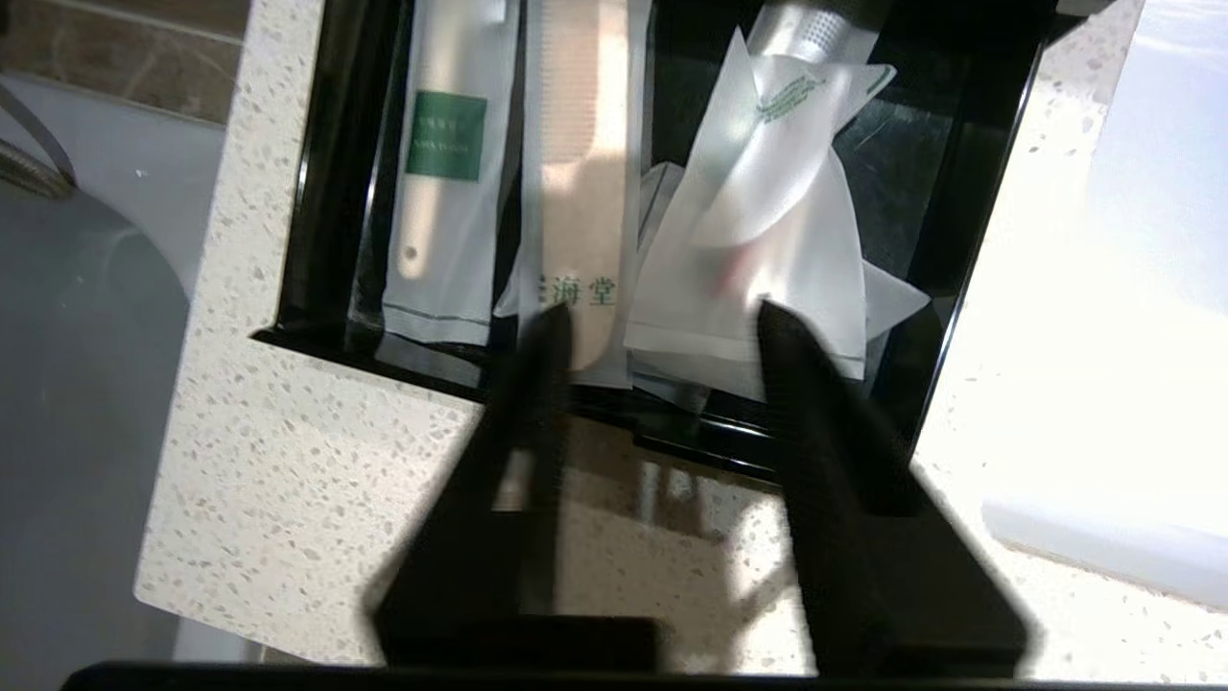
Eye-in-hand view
Could you work out the distance between the pale comb and the green label?
(A) 18 centimeters
(B) 12 centimeters
(C) 8 centimeters
(D) 5 centimeters
D
What distance separates the tray from the camera?
(A) 11 centimeters
(B) 45 centimeters
(C) 22 centimeters
(D) 5 centimeters
C
Verify: width of the green label > 4 centimeters?
(A) Yes
(B) No
B
Can you tell how far the green label is from the camera?
(A) 21 centimeters
(B) 11 centimeters
A
